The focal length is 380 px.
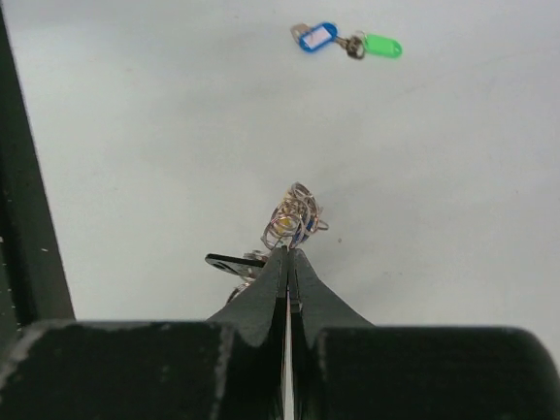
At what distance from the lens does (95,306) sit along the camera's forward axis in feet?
1.096

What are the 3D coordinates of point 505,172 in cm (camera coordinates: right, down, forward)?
(25.8, -4.3, 42.4)

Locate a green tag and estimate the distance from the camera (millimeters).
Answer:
[379, 47], 419 millimeters

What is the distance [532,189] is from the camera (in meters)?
0.426

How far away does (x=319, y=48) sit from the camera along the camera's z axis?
0.410 m

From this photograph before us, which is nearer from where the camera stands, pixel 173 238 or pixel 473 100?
pixel 173 238

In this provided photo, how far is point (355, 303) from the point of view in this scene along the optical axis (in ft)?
1.214

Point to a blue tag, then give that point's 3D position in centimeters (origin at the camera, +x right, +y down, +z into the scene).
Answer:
(316, 37), at (4.0, -18.6, 40.7)

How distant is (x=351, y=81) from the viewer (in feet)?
1.350

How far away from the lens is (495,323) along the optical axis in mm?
390

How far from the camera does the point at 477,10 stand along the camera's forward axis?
1.499ft

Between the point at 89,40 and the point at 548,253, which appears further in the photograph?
the point at 548,253

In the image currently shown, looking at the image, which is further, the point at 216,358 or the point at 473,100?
the point at 473,100

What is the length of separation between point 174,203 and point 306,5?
262 mm

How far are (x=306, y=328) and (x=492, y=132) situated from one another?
0.446m

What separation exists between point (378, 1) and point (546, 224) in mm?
322

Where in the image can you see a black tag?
[231,263]

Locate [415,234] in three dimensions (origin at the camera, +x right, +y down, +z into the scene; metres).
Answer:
(0.142, 0.025, 0.393)

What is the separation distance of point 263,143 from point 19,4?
0.266 meters

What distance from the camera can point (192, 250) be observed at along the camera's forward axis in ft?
1.162
